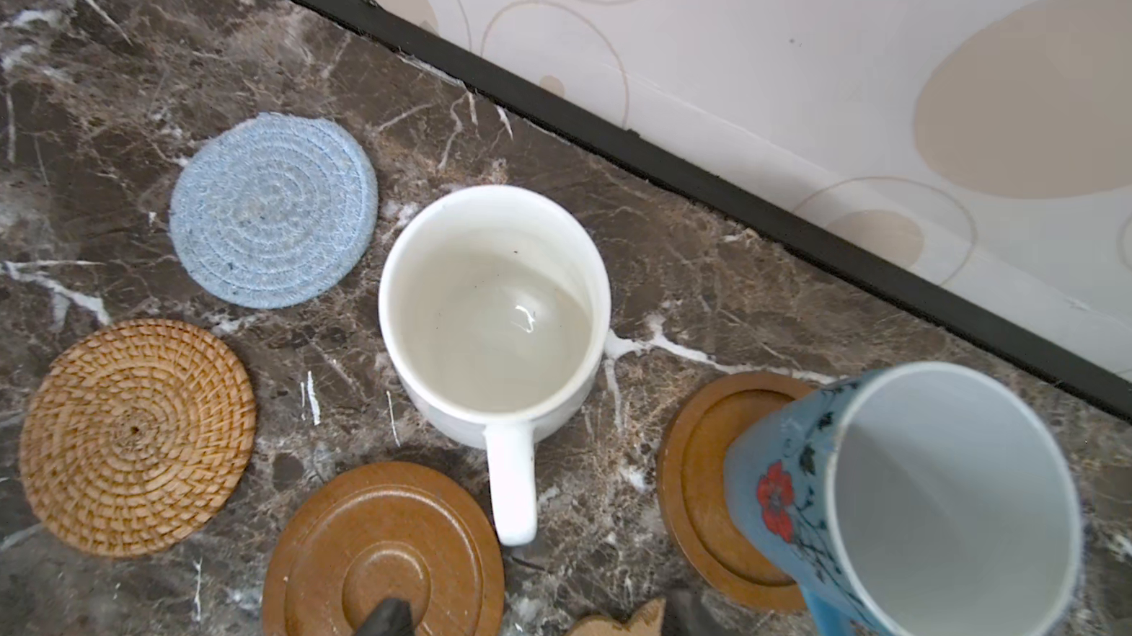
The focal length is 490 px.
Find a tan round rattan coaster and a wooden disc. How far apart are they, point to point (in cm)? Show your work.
Tan round rattan coaster: pixel (137, 437), depth ≈ 23.4 cm
Wooden disc: pixel (391, 531), depth ≈ 23.1 cm
Offset across the image ≈ 13.1 cm
Depth offset = 23.4 - 23.1 = 0.3 cm
Total distance = √(offset across the image² + depth offset²) = √(13.1² + 0.3²) = 13.1 cm
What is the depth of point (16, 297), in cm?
24.8
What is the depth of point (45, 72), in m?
0.274
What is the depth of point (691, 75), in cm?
26.9
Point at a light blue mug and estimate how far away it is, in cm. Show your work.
Position in the image: (954, 480)
Opposite edges: (816, 622), (1062, 456)
Span in the image = √((1062 - 816)² + (622 - 456)²) = 297 px
True span ≈ 10.5 cm
Distance = focal length × true span / span in the image = 490 × 10.5 / 297 = 17.3 cm
